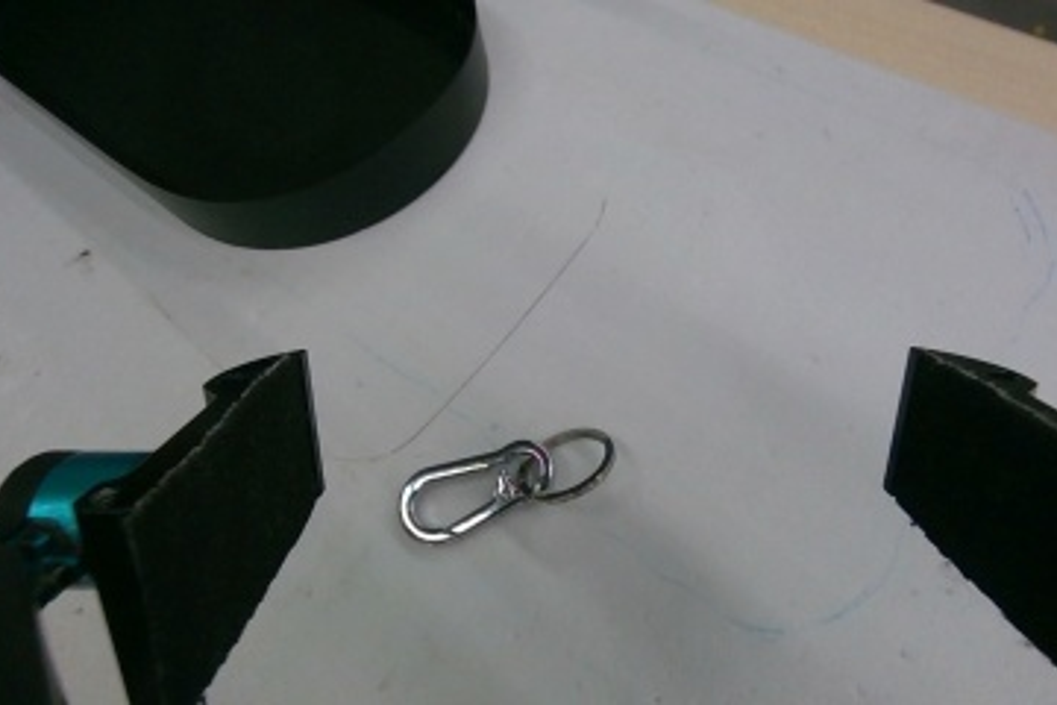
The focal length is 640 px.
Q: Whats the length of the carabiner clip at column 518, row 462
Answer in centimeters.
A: I'd say 4.9 centimeters.
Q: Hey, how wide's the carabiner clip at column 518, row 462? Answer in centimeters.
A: I'd say 1.9 centimeters.
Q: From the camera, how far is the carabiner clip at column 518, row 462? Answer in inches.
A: The camera is 7.5 inches from the carabiner clip at column 518, row 462.
